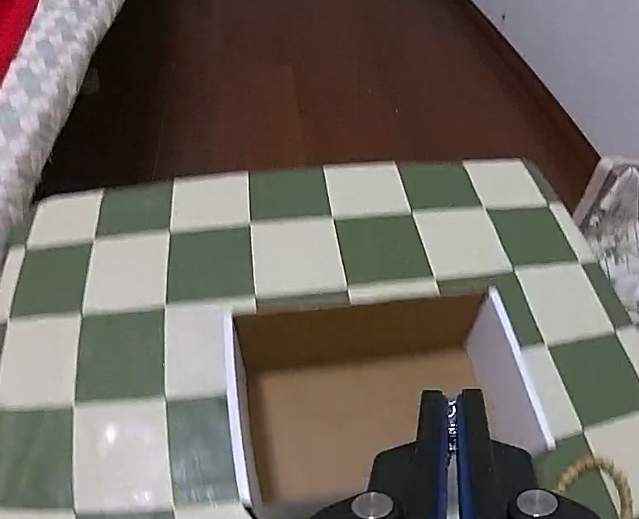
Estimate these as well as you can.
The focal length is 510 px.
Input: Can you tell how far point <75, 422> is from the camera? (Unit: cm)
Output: 33 centimetres
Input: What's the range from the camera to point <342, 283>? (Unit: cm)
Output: 41 centimetres
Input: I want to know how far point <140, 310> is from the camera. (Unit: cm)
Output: 39 centimetres
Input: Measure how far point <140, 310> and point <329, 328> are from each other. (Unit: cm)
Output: 16 centimetres
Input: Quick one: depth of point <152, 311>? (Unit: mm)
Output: 389 millimetres
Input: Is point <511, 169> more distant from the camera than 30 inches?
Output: no
